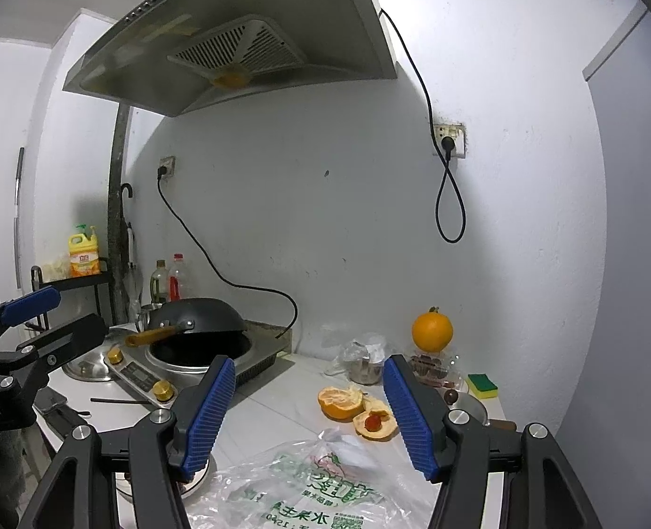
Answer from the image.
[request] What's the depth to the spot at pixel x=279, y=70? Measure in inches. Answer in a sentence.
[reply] Relative to the camera, the spot at pixel x=279, y=70 sits at a depth of 29.5 in.
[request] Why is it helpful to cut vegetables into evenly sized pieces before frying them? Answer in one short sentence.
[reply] Evenly sized pieces cook at the same rate.
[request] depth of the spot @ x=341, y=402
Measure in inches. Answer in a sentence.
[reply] Seen from the camera, the spot @ x=341, y=402 lies at a depth of 21.0 in.
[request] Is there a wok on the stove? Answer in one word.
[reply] Yes
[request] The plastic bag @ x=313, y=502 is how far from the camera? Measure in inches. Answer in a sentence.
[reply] The distance between the lens and the plastic bag @ x=313, y=502 is 12.4 in.
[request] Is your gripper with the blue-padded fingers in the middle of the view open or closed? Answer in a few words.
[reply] It is open
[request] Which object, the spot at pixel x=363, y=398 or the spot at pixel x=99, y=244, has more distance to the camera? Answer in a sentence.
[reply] Given the spot at pixel x=363, y=398 and the spot at pixel x=99, y=244, the farther one from the lens is the spot at pixel x=99, y=244.
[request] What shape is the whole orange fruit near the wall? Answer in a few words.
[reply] Round, like a ball
